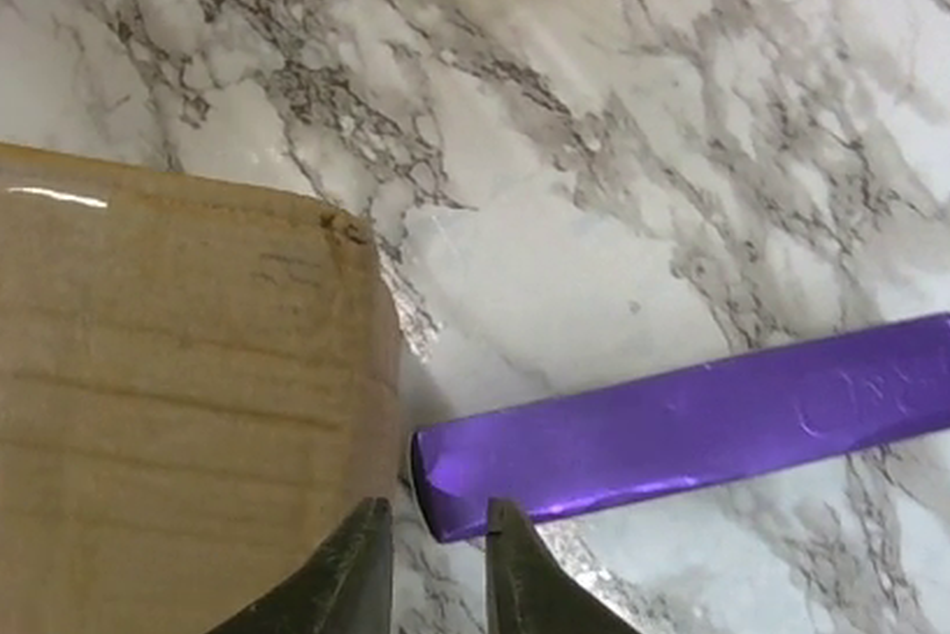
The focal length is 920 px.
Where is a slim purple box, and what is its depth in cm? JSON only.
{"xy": [781, 407], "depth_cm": 30.0}
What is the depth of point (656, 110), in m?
0.353
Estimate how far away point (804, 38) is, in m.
0.356
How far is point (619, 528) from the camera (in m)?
0.346
